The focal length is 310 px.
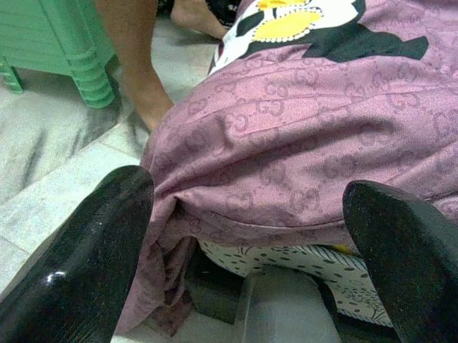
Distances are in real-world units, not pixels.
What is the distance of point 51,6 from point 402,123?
2.436 feet

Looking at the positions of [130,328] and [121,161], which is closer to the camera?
[130,328]

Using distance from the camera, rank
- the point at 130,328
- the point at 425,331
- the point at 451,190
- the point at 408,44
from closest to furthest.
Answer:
the point at 425,331
the point at 451,190
the point at 408,44
the point at 130,328

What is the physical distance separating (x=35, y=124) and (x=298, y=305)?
0.841 metres

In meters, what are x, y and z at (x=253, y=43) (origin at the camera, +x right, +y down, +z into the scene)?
(0.021, -0.116, 0.273)

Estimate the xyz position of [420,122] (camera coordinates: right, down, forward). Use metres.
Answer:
(0.092, -0.024, 0.145)

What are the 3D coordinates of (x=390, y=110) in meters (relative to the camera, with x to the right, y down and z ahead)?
(0.078, -0.030, 0.147)

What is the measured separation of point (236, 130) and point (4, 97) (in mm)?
977

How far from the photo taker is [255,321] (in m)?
0.229

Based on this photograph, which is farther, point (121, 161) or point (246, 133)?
point (121, 161)

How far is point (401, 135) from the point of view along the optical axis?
14.2 centimetres

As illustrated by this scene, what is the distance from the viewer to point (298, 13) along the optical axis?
0.959 feet

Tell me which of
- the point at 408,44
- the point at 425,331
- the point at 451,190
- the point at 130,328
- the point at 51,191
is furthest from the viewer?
the point at 51,191

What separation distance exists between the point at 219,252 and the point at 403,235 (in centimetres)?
24.4

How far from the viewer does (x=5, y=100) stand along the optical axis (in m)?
0.863

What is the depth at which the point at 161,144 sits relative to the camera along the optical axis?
0.658 ft

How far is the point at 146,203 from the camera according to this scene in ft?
0.315

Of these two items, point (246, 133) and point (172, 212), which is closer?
point (246, 133)

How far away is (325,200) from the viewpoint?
0.479ft

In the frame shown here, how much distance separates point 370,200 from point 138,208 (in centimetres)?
6.6

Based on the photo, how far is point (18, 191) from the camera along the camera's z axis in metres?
0.677

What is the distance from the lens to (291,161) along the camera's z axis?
151mm
